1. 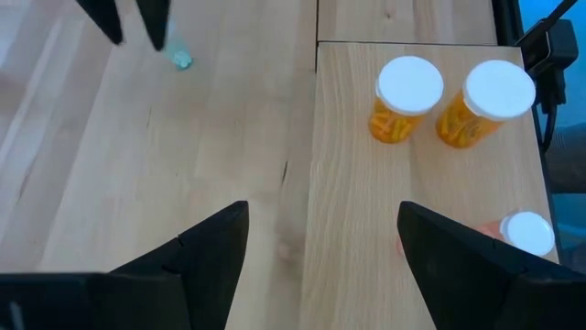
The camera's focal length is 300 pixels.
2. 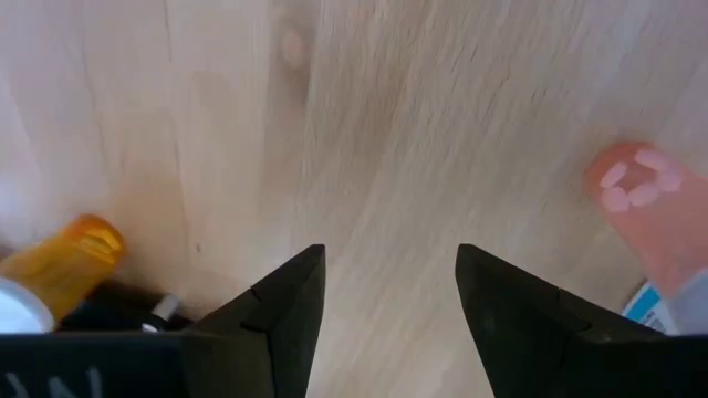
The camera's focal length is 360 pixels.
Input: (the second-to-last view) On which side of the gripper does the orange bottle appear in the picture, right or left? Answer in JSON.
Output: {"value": "right"}
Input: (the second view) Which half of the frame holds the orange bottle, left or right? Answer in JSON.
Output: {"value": "left"}
